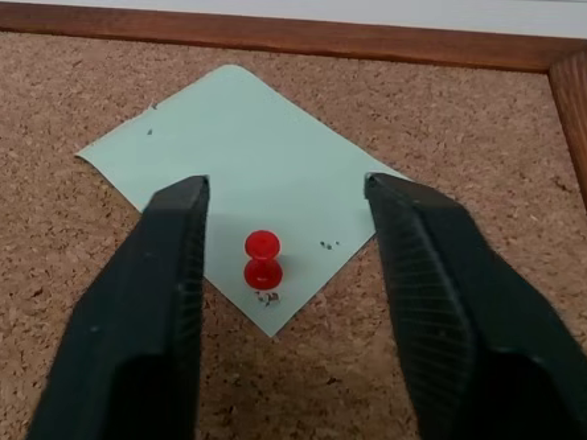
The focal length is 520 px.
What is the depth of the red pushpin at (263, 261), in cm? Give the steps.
True size ≈ 1.3 cm
Endpoints: (263, 230), (263, 290)
Apparent size = 290 − 230 = 60 px
Distance = focal length × true size / apparent size = 520 × 1.3 / 60 = 11.3 cm
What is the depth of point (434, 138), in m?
0.135
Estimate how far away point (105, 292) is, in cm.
6.8
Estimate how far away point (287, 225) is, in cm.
11.7
